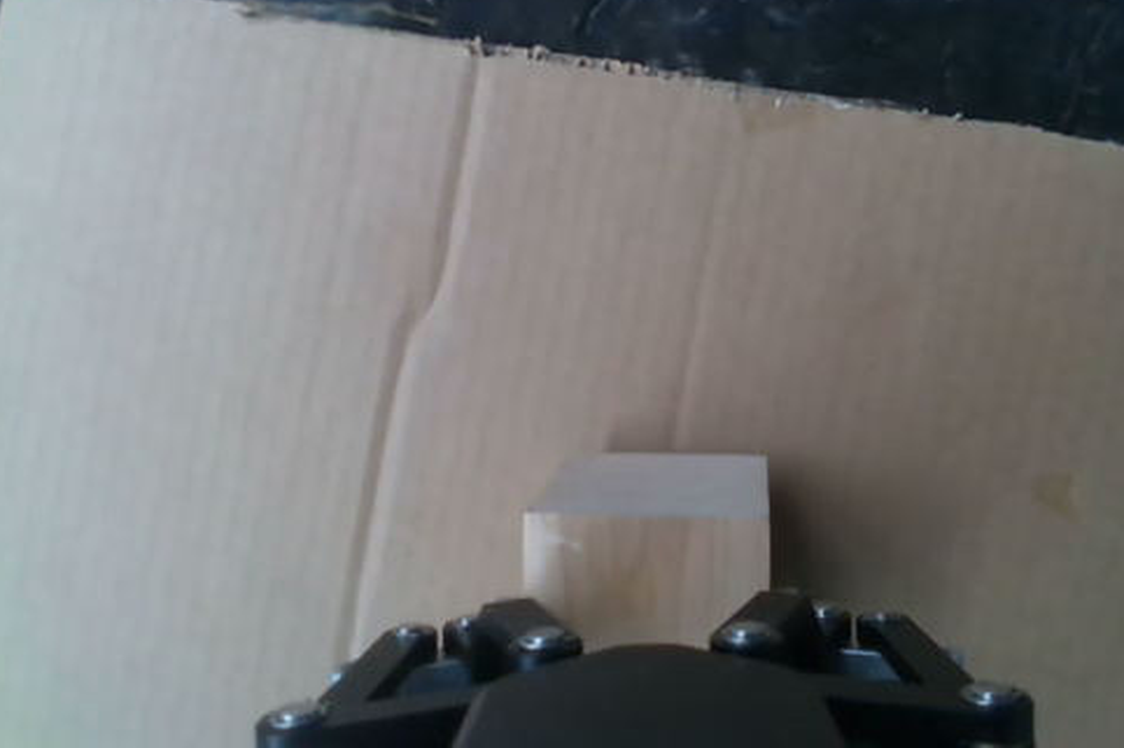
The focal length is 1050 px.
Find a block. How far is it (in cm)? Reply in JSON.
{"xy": [649, 523], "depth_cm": 19.5}
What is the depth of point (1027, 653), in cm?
31.1
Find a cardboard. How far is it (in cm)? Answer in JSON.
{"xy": [374, 269], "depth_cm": 31.8}
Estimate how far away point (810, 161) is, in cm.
31.3
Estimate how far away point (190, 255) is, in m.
0.32
